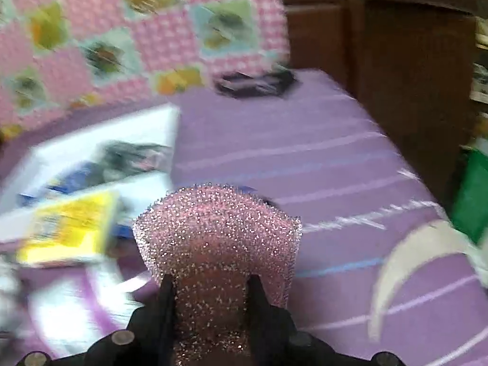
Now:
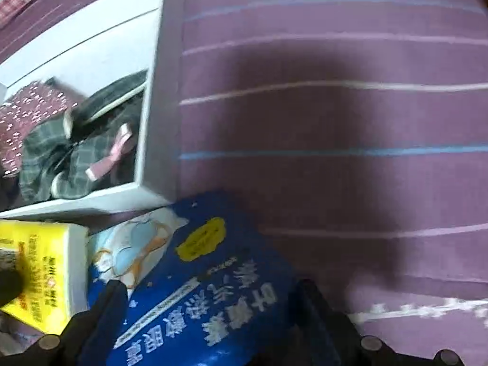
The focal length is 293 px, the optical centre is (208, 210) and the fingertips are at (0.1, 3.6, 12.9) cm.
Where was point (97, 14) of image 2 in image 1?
[123, 126]
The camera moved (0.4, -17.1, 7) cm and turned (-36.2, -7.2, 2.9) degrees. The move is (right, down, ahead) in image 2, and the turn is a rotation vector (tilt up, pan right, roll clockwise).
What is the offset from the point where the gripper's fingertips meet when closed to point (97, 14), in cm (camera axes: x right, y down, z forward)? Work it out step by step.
Match in image 1: (123, 126)
Lens distortion: too large to triangulate
Depth ≈ 21.7 cm
Right of the camera ≈ -10.6 cm
Down from the camera ≈ -18.6 cm
From the fingertips = (right, down, depth) - fingertips = (-10.6, -18.6, 21.7) - (0.1, 3.6, 12.9) = (-10.7, -22.2, 8.8) cm
Between the fingers? no
